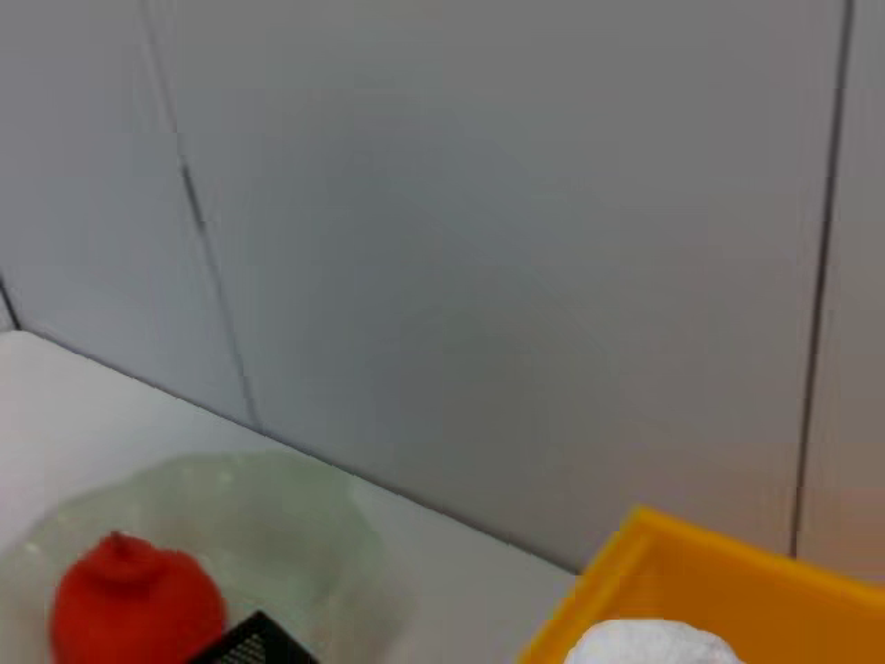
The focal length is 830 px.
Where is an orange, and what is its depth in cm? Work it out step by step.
Pixel: (130, 595)
Opposite edges: (53, 597), (221, 597)
Span in pixels = 221 − 53 = 168 px
Real span ≈ 8.3 cm
Distance = focal length × real span ÷ span in pixels = 830 × 8.3 ÷ 168 = 41.0 cm
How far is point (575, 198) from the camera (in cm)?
36.4
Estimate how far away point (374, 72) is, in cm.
40.5
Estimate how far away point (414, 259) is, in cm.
44.5
